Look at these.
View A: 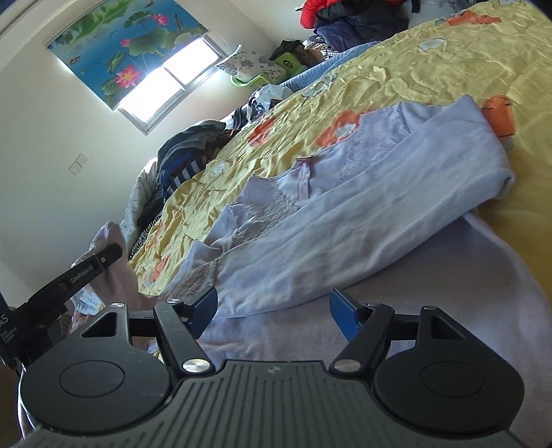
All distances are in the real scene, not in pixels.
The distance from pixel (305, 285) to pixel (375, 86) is 34.1 centimetres.
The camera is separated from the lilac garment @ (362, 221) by 18.9 centimetres.
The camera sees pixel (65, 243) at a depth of 163.7 centimetres.
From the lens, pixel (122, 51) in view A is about 157.1 centimetres away.
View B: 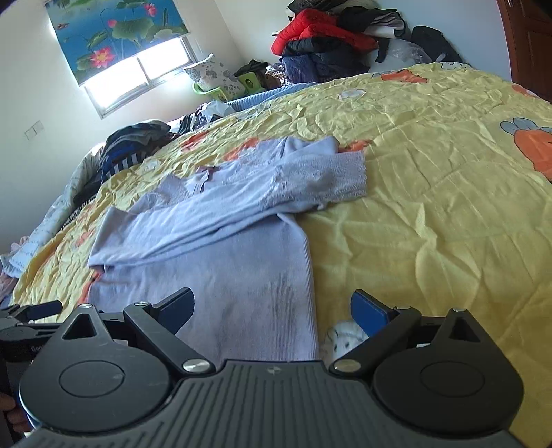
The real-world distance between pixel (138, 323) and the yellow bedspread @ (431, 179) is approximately 24.4 centimetres.
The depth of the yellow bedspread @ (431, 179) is 20.2 centimetres.
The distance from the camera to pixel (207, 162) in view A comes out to 77.3 centimetres.
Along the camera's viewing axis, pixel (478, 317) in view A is 9.2 centimetres out.
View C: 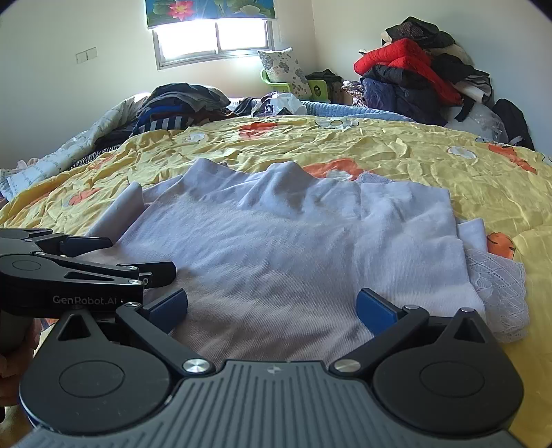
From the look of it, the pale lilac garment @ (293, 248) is 18.2 centimetres from the camera.
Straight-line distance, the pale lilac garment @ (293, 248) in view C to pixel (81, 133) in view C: 143.1 centimetres.
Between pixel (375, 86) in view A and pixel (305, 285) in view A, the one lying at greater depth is pixel (375, 86) in view A.
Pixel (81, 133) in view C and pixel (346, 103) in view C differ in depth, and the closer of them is pixel (81, 133) in view C.
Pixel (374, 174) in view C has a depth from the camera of 27.2 centimetres.
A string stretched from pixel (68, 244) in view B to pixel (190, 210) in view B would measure 46.6 centimetres.
